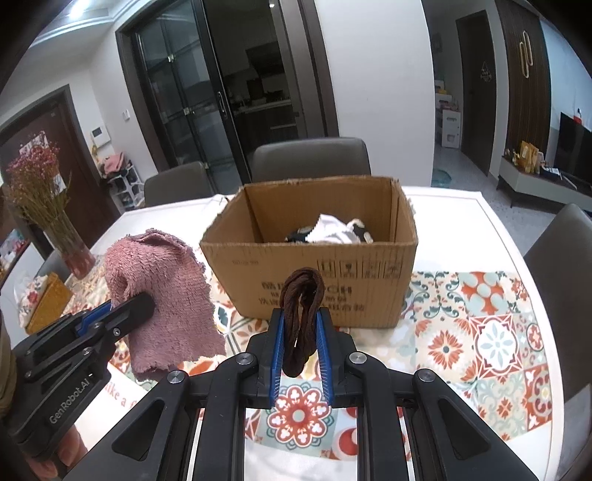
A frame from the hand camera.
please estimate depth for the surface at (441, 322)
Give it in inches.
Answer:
10.7
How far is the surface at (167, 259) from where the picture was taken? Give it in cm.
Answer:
13.7
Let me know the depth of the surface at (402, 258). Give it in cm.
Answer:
19.3
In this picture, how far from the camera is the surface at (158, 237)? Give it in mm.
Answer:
140
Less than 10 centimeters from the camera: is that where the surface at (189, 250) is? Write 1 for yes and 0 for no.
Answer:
0
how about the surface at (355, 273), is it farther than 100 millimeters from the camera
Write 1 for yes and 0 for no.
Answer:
1
